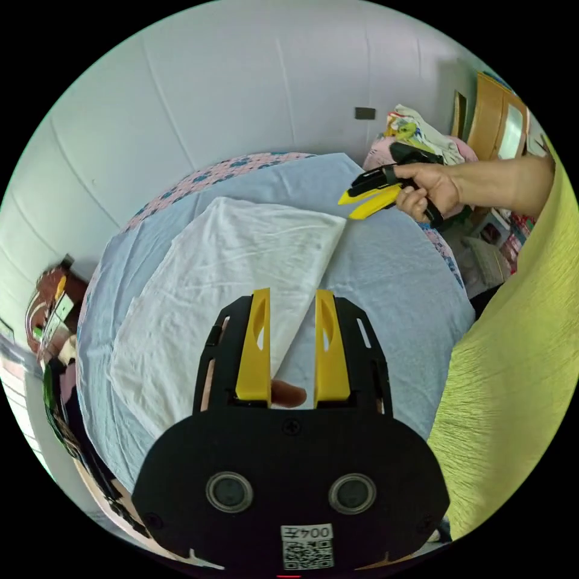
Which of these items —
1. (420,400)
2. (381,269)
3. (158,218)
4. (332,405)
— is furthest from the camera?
(158,218)

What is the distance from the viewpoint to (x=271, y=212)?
50.4 cm

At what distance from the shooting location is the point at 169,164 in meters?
0.73

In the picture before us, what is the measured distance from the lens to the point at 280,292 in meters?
0.38

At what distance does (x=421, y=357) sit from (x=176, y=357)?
1.868ft

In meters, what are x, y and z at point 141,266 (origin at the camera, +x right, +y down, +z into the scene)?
(-0.618, -0.119, 0.522)

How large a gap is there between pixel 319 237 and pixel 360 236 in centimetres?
12.0

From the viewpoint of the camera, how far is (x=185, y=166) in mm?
805

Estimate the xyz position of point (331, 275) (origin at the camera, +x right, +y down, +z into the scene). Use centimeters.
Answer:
(9.0, -4.8, 39.5)

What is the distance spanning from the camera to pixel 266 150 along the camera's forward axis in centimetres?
94.1

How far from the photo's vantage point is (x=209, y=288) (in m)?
0.42

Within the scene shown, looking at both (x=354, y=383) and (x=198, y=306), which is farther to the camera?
(x=198, y=306)

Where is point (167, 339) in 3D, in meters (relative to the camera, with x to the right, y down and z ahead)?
(-0.330, 0.115, 0.365)

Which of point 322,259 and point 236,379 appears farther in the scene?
point 322,259

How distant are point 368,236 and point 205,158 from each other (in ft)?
3.81

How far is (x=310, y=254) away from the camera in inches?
16.30

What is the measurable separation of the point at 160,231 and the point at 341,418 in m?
0.89

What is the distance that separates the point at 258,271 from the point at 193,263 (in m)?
0.22

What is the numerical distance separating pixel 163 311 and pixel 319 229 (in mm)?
499

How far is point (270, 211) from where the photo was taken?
1.662 feet

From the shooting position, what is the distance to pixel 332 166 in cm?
62.9

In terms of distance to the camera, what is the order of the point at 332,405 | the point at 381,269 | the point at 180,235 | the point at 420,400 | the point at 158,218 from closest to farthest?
1. the point at 332,405
2. the point at 420,400
3. the point at 381,269
4. the point at 180,235
5. the point at 158,218

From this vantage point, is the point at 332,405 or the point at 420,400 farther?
the point at 420,400
